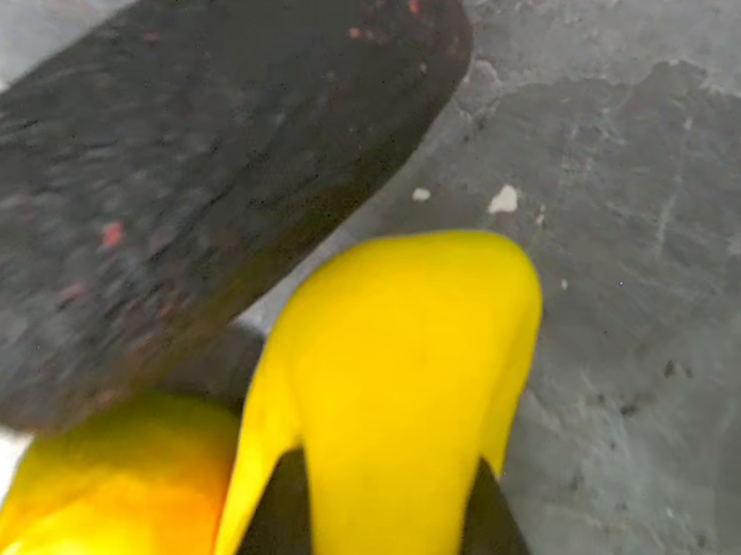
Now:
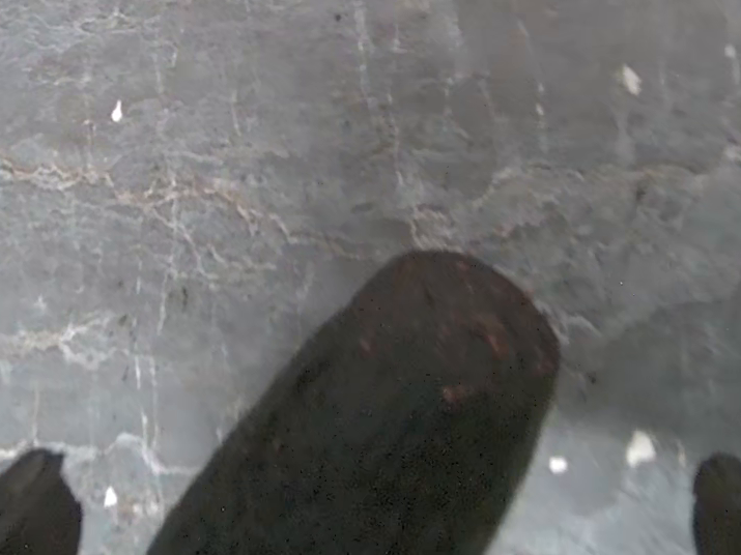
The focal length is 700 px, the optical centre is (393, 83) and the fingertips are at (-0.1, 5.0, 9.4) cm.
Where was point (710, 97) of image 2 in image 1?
out of view
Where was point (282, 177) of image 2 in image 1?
out of view
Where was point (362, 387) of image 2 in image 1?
[261, 1]
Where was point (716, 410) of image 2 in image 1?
[586, 185]
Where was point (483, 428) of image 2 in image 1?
[380, 81]
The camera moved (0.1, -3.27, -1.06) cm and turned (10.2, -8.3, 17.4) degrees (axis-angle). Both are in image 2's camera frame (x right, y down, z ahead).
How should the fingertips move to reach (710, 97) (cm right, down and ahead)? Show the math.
In image 1: out of view, so can't triangulate
Depth ≈ 14.6 cm
Right of the camera = (x - centre x) × depth / focal length = (710 - 393) × 14.6 / 700 = 6.6 cm
Down from the camera = (y - centre y) × depth / focal length = (97 - 83) × 14.6 / 700 = 0.3 cm
Offset = (right, down, depth) - fingertips = (6.6, 0.3, 14.6) - (-0.1, 5.0, 9.4) = (6.7, -4.7, 5.2) cm
Would the fingertips close on that exact spot? no
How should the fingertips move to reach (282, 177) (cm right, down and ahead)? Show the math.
In image 1: out of view, so can't triangulate
Depth ≈ 15.5 cm
Right of the camera ≈ -2.5 cm
Down from the camera ≈ 1.9 cm
Offset = (right, down, depth) - fingertips = (-2.5, 1.9, 15.5) - (-0.1, 5.0, 9.4) = (-2.4, -3.1, 6.1) cm
Would the fingertips close on that exact spot? no
